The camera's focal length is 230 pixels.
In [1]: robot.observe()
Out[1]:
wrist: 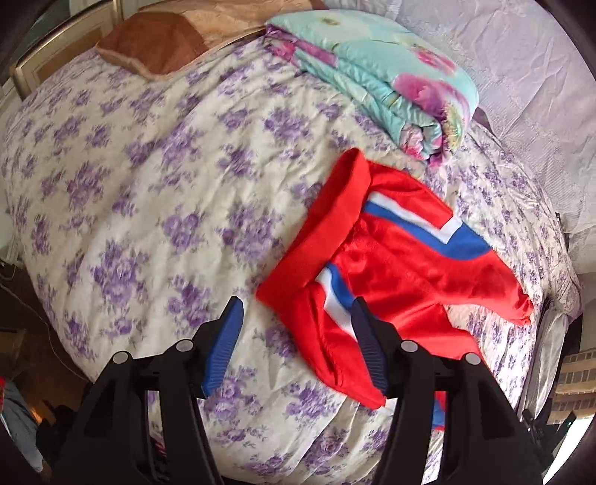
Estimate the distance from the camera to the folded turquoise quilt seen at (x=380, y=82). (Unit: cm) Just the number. 29.7
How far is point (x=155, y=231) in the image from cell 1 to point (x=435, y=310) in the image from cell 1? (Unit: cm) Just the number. 36.2
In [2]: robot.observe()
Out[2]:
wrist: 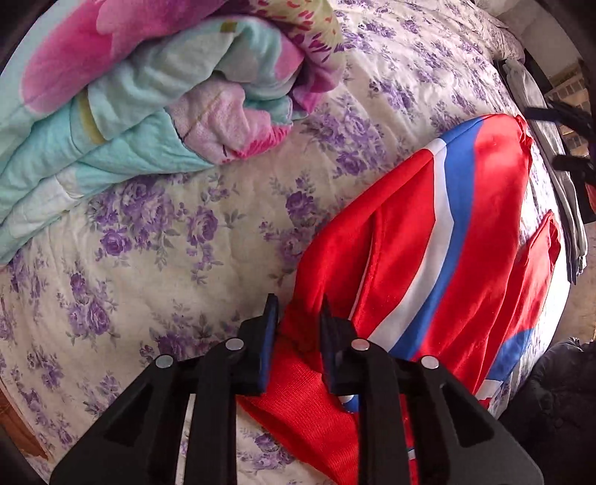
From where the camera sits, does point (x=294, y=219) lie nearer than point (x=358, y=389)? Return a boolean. false
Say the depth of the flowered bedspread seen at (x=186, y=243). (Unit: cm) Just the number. 12.0
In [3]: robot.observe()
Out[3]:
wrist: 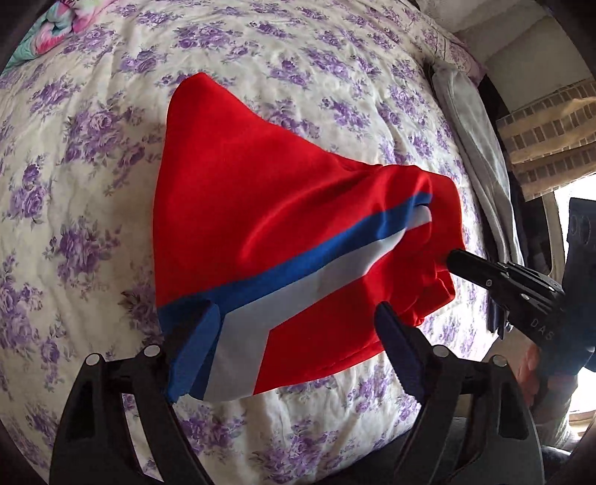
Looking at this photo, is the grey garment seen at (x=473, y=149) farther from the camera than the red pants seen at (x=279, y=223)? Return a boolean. true
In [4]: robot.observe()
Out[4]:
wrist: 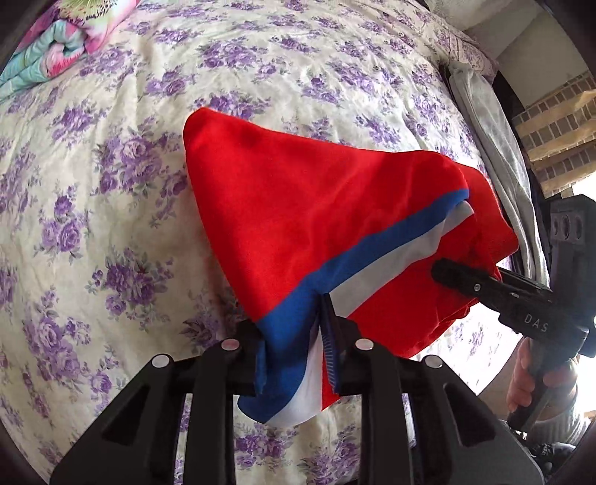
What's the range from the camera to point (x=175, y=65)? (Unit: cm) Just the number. 15.8
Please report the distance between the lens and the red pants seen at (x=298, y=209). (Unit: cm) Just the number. 12.0
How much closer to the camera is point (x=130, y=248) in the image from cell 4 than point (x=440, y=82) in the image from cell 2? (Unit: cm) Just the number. 7.6
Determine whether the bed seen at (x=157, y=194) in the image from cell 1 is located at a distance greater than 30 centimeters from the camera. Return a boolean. false
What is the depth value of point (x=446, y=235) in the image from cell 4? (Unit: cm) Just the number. 15.0
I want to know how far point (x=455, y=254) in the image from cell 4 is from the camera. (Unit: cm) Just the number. 14.6
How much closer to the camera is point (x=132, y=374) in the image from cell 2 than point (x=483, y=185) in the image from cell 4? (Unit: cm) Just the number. 4.4
